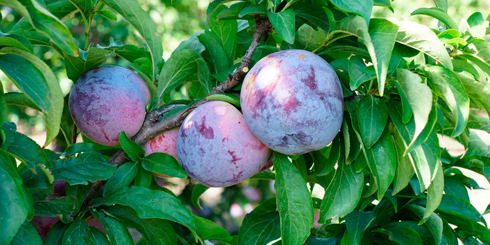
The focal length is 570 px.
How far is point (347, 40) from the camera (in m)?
0.33
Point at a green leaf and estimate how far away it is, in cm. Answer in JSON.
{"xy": [148, 205], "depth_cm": 33.1}
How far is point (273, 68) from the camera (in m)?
0.32
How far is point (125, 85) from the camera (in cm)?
36.3
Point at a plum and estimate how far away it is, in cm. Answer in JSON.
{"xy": [293, 101], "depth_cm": 30.6}
